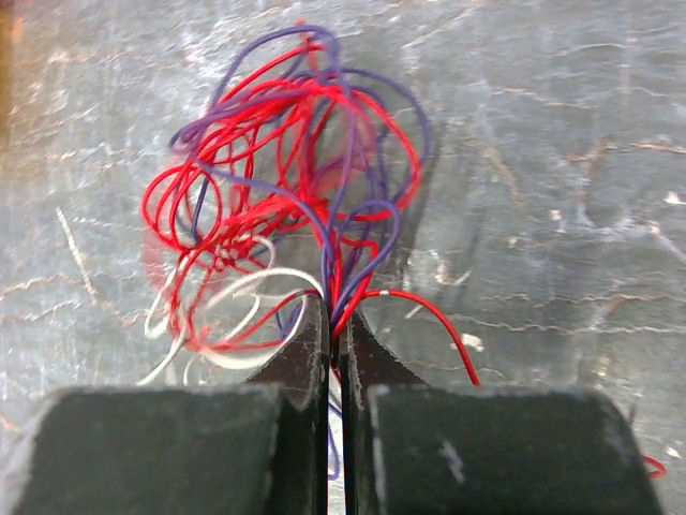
Question: Any idea how far the spot at (573, 287) is from the spot at (583, 412) in centimetres? No need to be exact.
Answer: 12

Question: Any idea how far the spot at (279, 194) is from the spot at (458, 178) in centimetres? No need to be exact.
Answer: 7

Question: Any idea how far the spot at (462, 70) is from the spot at (583, 94) in centimetres? No need to be exact.
Answer: 4

Question: Find the depth of the spot at (573, 287). (in centimetres) No need to be exact.
Answer: 13

Question: Is the spot at (583, 94) or is the spot at (105, 182) the farther one from the camera?
Answer: spot at (105, 182)

Question: Report the depth difference of the spot at (279, 194) with respect to the spot at (583, 412). (in centimetres) No need to be exact.
Answer: 14

Question: Give the depth of the spot at (458, 178) relative to the camera. (in centimetres) No need to be exact.
Answer: 15

